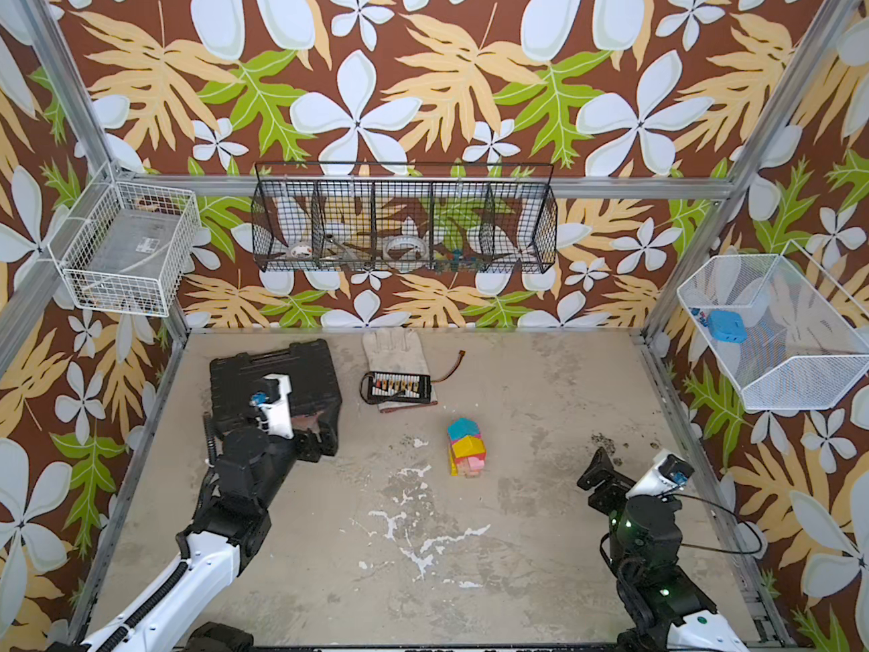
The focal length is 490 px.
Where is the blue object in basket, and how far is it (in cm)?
(729, 326), 87.2 cm
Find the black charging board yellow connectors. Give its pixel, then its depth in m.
(375, 386), 1.078 m
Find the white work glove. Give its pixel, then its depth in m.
(390, 350), 1.171 m
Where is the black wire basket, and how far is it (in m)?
(317, 218), 0.984 m
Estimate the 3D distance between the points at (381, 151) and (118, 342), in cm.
64.2
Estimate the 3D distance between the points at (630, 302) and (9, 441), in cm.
126.6
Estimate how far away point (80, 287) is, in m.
0.77
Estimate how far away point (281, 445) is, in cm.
69.8
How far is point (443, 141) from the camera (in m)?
0.89
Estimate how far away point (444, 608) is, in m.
0.83
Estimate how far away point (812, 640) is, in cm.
78.9
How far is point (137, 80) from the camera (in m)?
0.82
